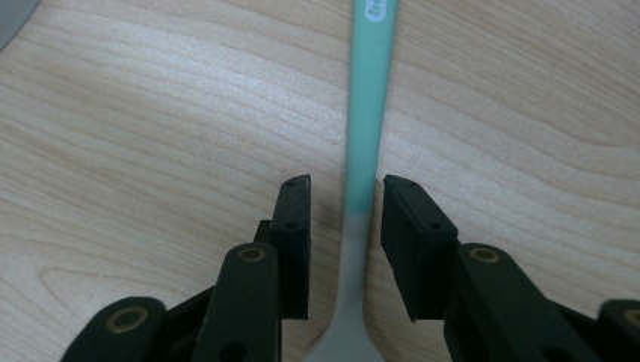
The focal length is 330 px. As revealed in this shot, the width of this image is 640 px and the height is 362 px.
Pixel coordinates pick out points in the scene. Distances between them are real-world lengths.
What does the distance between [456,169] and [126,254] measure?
121 mm

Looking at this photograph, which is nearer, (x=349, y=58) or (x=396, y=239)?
(x=396, y=239)

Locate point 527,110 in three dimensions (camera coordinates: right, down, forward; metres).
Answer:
(0.073, -0.025, 0.114)

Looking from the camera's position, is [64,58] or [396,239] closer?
[396,239]

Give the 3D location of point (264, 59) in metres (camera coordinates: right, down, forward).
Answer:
(-0.019, -0.043, 0.116)

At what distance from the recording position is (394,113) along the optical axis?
11.5cm

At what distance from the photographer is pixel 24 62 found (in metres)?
0.118

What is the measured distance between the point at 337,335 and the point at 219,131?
7.9 cm

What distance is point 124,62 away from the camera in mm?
117

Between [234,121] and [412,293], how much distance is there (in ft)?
0.265

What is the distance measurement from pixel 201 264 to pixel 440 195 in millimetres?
88

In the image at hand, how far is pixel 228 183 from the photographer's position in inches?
4.57

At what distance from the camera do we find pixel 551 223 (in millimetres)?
113

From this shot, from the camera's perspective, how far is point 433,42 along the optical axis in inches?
4.51

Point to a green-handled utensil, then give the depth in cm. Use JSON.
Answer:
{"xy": [367, 128], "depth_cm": 11.1}

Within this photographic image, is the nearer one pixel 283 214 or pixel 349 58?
pixel 283 214

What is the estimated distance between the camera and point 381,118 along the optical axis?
112 millimetres

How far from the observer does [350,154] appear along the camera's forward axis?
0.111 meters
